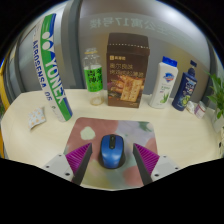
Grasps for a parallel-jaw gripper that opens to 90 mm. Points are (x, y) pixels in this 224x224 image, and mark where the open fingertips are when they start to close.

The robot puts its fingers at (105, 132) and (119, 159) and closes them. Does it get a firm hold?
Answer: No

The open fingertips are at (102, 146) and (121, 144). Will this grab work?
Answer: No

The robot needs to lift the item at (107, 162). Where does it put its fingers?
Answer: [[95, 153], [128, 148]]

